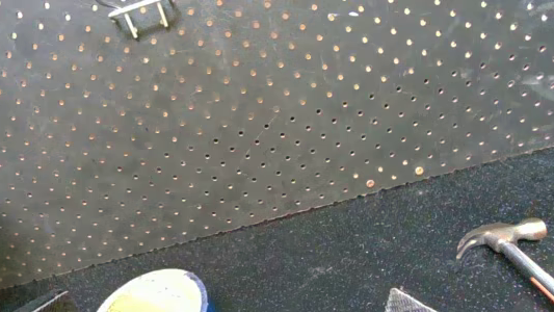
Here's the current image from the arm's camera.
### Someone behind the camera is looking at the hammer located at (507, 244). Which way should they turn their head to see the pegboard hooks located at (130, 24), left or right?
left

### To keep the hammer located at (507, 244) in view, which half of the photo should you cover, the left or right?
left

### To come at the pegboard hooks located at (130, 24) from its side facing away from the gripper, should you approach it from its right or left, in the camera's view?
left

